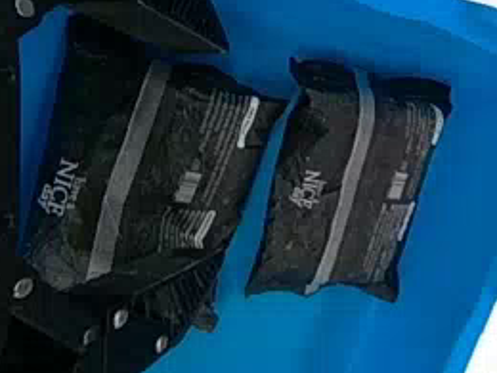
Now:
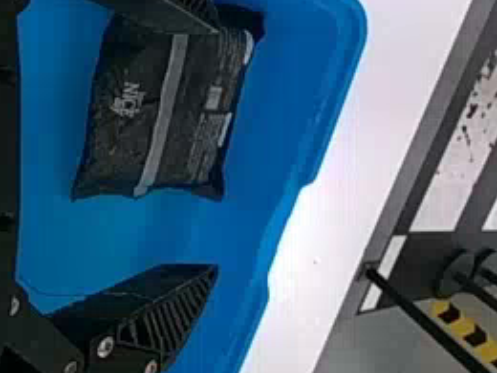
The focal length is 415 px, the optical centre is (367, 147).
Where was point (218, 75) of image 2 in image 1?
[404, 159]
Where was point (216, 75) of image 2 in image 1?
[402, 160]
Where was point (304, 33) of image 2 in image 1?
out of view
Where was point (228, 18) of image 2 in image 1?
[413, 92]
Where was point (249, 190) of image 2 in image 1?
[429, 294]
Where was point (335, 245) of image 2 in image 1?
out of view
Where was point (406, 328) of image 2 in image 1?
out of view
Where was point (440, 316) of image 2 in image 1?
out of view
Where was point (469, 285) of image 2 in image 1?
out of view
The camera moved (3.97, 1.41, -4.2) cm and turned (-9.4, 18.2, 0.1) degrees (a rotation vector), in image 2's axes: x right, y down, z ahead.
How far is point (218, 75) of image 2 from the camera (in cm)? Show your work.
Match in image 1: (404, 159)
Lens distortion: small
Corrected for the turn = (404, 159) rotated by (9.4, -18.2, -0.1) degrees = (270, 90)
Shift in x = 270 - 218 = 52 px
Pixels from centre = 270 - 367 = -97 px
Depth = (focal length · move right - pixels from centre · move ahead) / shift = (415 · 3.97 - (-97) · (-4.2)) / 52 = (1647.55 - 407.4) / 52 = 1240.15 / 52 = 23.8 cm
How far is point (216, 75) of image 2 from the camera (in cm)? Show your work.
Match in image 1: (402, 160)
Lens distortion: small
Corrected for the turn = (402, 160) rotated by (9.4, -18.2, -0.1) degrees = (268, 91)
Shift in x = 268 - 216 = 52 px
Pixels from centre = 268 - 367 = -99 px
Depth = (focal length · move right - pixels from centre · move ahead) / shift = (415 · 3.97 - (-99) · (-4.2)) / 52 = (1647.55 - 415.8) / 52 = 1231.75 / 52 = 23.7 cm
